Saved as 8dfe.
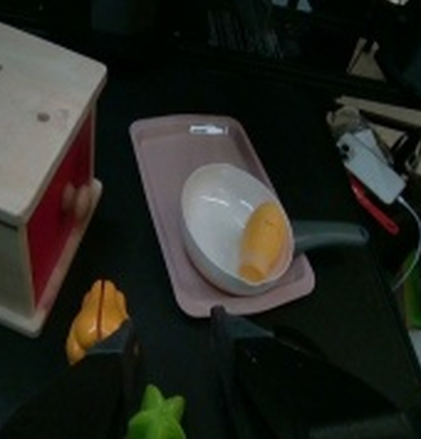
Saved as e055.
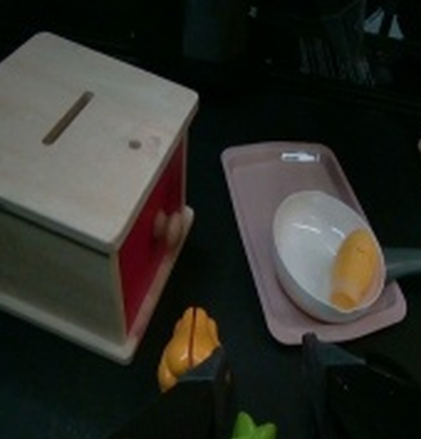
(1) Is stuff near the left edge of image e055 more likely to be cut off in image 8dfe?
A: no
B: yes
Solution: B
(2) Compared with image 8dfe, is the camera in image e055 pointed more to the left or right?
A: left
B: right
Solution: A
